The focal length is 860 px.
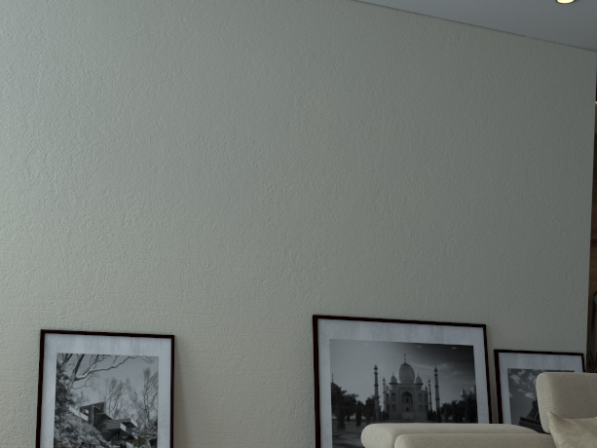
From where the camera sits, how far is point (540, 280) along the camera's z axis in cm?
561

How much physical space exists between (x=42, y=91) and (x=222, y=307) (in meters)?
1.47

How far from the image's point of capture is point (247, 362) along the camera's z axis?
15.5ft

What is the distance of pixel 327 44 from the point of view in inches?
200

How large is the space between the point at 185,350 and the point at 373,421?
1.17 meters

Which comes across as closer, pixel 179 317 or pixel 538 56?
pixel 179 317

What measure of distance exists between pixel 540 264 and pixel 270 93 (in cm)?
210

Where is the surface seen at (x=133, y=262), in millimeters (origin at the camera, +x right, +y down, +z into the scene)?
(-867, 202, 4507)

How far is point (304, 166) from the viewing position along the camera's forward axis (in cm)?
496

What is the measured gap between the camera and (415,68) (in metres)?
5.32

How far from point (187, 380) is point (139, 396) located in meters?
0.30

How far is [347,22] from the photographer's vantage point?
5.15 metres

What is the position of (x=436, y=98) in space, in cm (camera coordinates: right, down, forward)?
(84, -76, 537)

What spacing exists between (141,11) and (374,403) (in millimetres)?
2524

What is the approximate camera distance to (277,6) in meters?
4.96

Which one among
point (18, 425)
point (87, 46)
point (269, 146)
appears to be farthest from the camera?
point (269, 146)

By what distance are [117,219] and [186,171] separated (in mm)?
463

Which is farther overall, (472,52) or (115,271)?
(472,52)

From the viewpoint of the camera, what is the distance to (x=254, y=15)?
490 cm

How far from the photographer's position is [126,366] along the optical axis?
4401 mm

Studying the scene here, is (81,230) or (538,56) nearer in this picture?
(81,230)

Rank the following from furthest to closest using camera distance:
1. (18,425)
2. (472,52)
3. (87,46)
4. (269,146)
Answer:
1. (472,52)
2. (269,146)
3. (87,46)
4. (18,425)

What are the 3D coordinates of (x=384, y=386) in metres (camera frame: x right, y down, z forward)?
(0.49, 0.94, 4.98)
